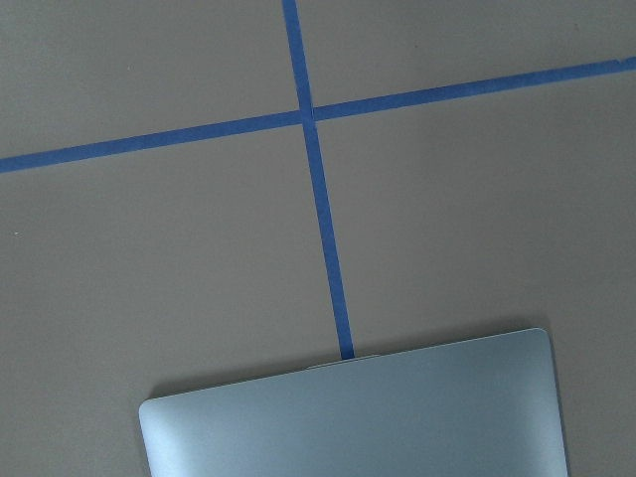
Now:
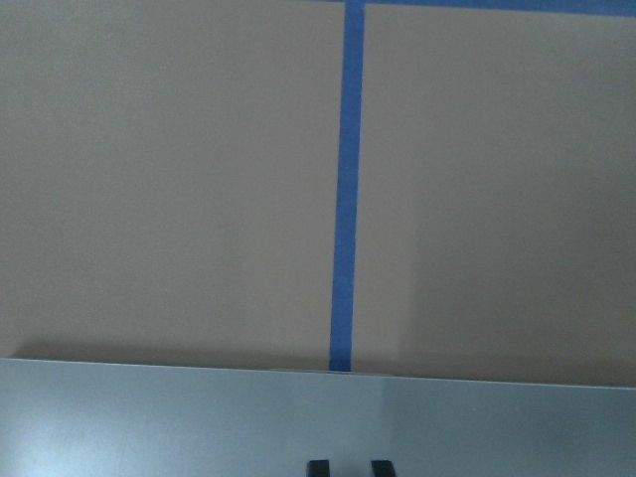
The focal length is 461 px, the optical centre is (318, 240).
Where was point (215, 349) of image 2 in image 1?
[270, 362]
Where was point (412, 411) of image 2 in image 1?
[394, 373]
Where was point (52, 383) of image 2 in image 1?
[181, 405]
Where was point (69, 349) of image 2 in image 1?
[182, 382]
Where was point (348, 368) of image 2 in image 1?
[353, 355]
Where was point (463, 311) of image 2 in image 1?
[414, 307]
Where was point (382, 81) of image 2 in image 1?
[337, 173]
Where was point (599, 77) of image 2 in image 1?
[476, 141]
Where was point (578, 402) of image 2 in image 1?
[488, 347]
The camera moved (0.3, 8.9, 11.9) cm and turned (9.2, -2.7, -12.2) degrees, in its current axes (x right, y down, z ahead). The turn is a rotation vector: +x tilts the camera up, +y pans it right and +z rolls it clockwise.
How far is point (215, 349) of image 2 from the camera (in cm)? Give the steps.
Match in image 1: (270, 362)
Lens distortion: small
Without the rotation = (270, 362) rotated by (-9.2, 2.7, 12.2) degrees = (256, 432)
Disparity in y = 432 - 349 = 83 px
Pixels from centre = 432 - 240 = 192 px
Depth = (focal length * move down - pixels from centre * move ahead) / disparity = (461 * 8.9 - 192 * 11.9) / 83 = (4102.9 - 2284.8) / 83 = 1818.1 / 83 = 21.9 cm
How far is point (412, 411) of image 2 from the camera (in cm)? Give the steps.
Match in image 1: (394, 373)
Lens distortion: small
Without the rotation = (394, 373) rotated by (-9.2, 2.7, 12.2) degrees = (382, 476)
Disparity in y = 476 - 411 = 65 px
Pixels from centre = 476 - 240 = 236 px
Depth = (focal length * move down - pixels from centre * move ahead) / disparity = (461 * 8.9 - 236 * 11.9) / 65 = (4102.9 - 2808.4) / 65 = 1294.5 / 65 = 19.9 cm
